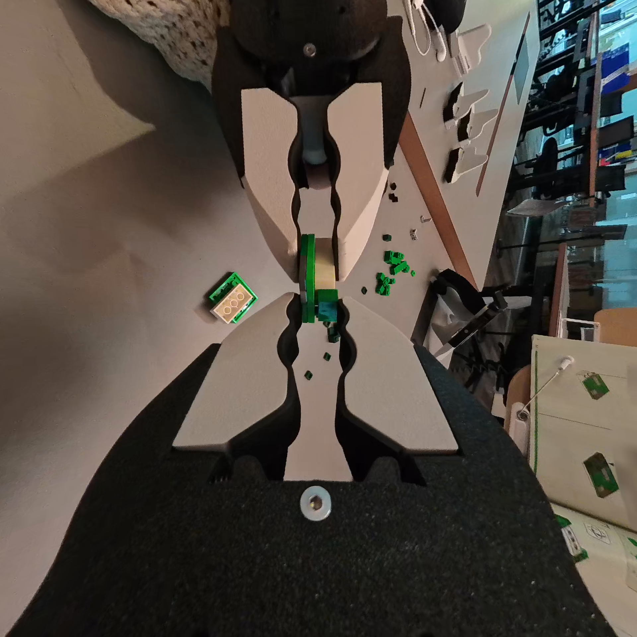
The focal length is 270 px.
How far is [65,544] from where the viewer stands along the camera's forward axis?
4.7 cm

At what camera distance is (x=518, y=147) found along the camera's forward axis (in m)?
3.545

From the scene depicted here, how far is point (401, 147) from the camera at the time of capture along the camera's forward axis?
0.418m

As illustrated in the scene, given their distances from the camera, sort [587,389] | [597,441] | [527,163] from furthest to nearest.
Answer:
[527,163] → [587,389] → [597,441]

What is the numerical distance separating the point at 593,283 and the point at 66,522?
5223 millimetres

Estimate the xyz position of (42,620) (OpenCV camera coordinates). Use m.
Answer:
(-0.041, 0.045, 0.040)

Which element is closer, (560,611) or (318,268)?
(560,611)

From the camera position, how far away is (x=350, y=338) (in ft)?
0.318

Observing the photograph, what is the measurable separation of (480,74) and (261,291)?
724 mm

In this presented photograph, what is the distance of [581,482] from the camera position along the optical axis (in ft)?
0.887

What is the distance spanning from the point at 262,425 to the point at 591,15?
17.578 ft

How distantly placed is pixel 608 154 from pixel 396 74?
209.04 inches

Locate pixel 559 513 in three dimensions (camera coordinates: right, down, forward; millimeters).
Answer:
(239, 193, 265)

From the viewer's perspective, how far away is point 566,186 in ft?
8.845

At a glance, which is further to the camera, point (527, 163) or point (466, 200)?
point (527, 163)

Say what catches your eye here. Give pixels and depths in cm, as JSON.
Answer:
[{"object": "green plate", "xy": [308, 275], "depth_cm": 11.8}, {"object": "tan brick", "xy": [325, 263], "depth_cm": 12.9}, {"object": "small dark green brick", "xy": [327, 305], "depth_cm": 12.6}]

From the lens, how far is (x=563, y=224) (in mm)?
4306

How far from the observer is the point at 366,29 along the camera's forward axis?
0.399 feet
